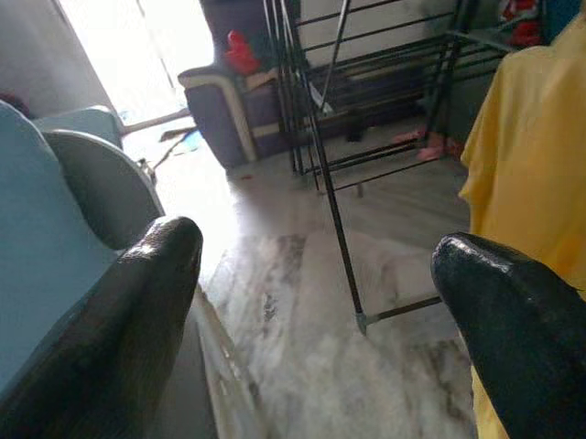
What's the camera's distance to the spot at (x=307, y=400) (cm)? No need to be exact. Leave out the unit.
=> 87
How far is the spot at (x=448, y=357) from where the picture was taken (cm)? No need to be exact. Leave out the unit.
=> 88
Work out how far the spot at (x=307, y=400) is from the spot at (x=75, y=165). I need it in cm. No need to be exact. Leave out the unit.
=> 70
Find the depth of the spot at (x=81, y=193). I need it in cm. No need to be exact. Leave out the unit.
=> 48
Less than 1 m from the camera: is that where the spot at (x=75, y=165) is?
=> yes
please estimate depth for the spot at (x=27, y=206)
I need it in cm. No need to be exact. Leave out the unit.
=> 41
